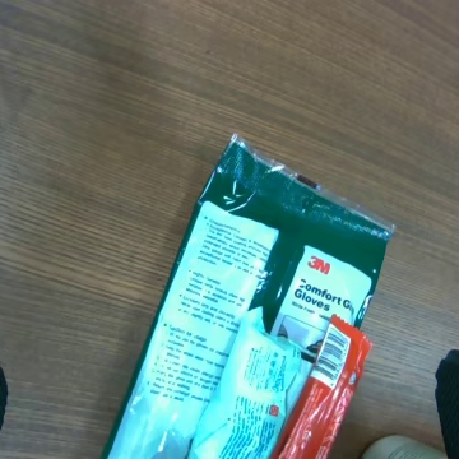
- Determine whether the gripper is lined up with the packet near (281,253) to a tolerance of 3 centimetres.
- no
- how far ahead of the gripper tips is the packet near (281,253) along its axis
Tell me briefly.
- Approximately 15.8 centimetres.
